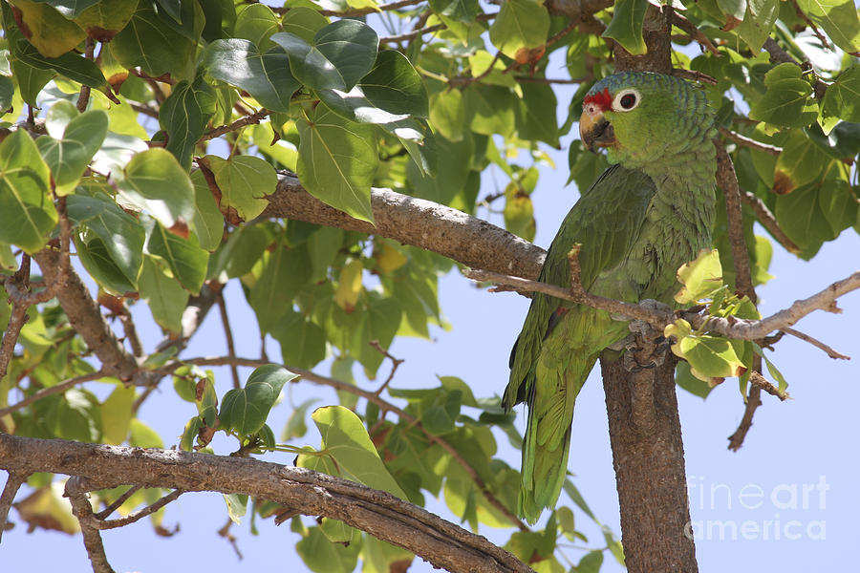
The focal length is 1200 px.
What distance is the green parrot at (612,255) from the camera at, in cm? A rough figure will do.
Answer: 81 centimetres
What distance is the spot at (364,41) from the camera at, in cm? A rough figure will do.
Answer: 61 centimetres
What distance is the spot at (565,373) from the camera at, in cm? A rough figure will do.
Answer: 85 centimetres
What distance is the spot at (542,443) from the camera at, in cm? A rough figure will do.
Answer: 84 centimetres
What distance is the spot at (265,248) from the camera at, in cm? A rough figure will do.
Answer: 98 centimetres
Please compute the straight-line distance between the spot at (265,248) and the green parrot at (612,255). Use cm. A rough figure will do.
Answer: 31 centimetres
